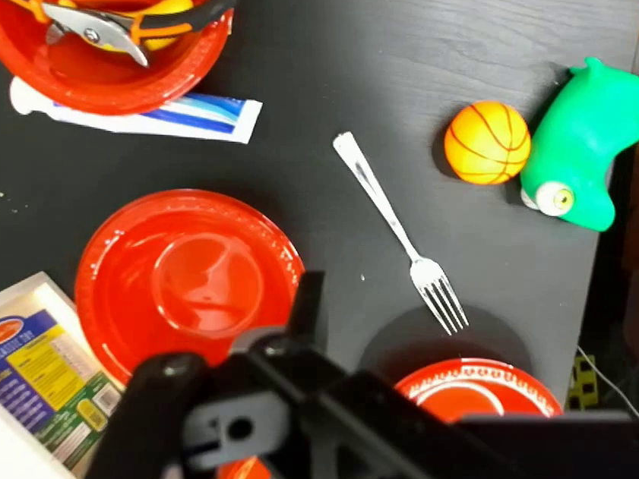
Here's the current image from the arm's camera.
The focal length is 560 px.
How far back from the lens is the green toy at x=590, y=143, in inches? ~15.2 in
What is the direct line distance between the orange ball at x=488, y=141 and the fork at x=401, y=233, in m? ~0.113 m
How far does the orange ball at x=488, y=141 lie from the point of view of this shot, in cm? ~38.8 cm
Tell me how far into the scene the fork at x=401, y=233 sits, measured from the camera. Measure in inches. ~18.3 in
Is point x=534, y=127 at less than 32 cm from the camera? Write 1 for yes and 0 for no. 0
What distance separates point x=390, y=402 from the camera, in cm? ~9.1 cm
